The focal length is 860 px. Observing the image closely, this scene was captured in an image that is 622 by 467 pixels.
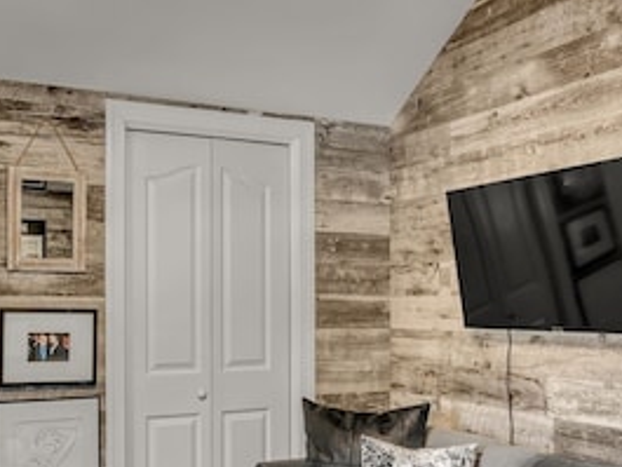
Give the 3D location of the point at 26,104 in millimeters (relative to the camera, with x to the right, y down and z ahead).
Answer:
(-1150, -516, 3541)

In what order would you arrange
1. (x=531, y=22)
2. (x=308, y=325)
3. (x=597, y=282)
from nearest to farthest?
(x=597, y=282) → (x=531, y=22) → (x=308, y=325)

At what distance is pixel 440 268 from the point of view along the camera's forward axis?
3.93 meters

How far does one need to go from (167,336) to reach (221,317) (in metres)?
0.27

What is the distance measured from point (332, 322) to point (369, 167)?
2.58ft

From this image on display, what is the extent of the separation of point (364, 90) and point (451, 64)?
1.39ft

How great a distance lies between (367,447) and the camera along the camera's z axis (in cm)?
332

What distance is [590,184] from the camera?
2.88 meters

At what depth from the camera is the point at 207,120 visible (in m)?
3.92

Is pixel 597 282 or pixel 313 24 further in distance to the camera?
pixel 313 24

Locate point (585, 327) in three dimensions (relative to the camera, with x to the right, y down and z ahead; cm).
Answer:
(94, 33, 297)

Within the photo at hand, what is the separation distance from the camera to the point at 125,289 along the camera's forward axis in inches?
144

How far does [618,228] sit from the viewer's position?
110 inches

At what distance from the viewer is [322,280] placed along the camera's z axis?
415 centimetres

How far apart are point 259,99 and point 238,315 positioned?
3.24 ft

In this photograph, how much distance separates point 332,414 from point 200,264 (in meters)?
0.89

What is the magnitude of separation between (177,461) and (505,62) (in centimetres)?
220

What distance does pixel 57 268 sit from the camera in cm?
352

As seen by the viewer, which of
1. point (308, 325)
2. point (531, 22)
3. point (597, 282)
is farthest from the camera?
point (308, 325)

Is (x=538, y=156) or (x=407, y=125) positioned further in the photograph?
(x=407, y=125)

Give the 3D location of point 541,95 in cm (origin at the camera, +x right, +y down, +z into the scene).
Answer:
(88, -52, 338)

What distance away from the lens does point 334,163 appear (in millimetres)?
4209
